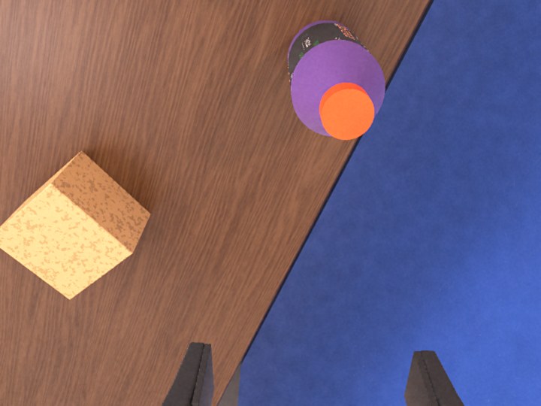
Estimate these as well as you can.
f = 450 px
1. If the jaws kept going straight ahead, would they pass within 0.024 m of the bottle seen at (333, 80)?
No.
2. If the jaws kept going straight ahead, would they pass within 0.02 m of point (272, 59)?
No.
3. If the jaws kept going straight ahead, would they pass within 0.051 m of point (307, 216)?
No.
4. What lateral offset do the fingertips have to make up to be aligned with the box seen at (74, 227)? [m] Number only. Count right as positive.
-0.189
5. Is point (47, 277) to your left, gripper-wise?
Yes.
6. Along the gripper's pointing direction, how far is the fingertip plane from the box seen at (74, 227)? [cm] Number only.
22.5
